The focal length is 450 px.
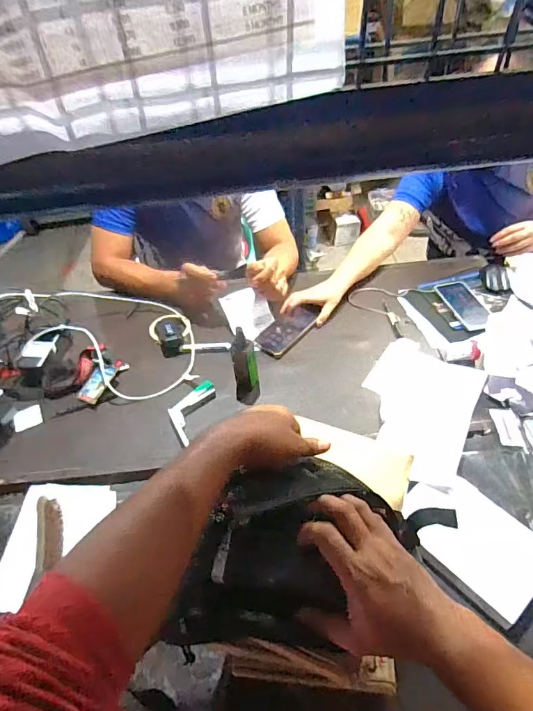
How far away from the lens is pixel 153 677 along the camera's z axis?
1.949ft

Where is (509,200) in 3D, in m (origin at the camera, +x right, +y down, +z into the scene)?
(0.604, -0.384, 1.115)

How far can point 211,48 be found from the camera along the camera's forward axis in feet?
1.022

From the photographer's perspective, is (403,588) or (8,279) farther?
(8,279)

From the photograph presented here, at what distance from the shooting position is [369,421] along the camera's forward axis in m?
0.830

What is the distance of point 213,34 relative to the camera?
30.5cm

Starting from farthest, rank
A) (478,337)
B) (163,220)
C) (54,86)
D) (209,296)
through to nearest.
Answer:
1. (163,220)
2. (209,296)
3. (478,337)
4. (54,86)

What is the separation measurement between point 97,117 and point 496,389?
0.782m

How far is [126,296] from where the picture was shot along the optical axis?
1125mm

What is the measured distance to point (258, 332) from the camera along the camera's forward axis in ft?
3.393

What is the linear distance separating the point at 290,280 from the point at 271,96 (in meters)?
0.755

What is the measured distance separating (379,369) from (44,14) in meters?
0.768

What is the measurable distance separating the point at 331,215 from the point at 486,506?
5.853 feet

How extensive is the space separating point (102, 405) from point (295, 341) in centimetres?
42.5

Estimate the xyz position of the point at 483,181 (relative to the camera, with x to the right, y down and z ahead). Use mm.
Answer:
(528, -419, 1093)

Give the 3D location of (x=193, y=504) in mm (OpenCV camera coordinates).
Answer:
(-64, 132, 388)

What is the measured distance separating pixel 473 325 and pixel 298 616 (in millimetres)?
738

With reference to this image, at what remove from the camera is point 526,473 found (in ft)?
2.450

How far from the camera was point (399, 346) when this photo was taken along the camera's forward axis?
0.954 meters

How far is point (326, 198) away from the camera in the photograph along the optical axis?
7.335 feet

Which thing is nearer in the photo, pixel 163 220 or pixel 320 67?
pixel 320 67

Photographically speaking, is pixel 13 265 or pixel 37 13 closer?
pixel 37 13

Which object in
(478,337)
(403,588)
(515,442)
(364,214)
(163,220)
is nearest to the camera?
(403,588)
